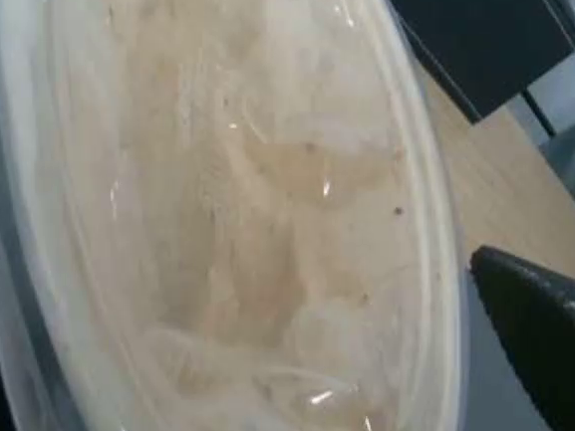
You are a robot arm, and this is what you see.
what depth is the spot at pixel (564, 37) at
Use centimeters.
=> About 39.4 cm.
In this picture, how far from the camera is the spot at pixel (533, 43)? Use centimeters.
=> Its depth is about 39.3 cm.
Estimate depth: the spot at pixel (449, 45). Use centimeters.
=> Close to 38.8 cm.
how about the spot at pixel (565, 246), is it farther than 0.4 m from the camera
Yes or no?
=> yes
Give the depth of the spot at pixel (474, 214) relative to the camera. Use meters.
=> It's about 0.384 m away.
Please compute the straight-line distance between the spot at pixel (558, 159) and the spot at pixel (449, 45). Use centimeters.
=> Estimated: 91.9 cm.
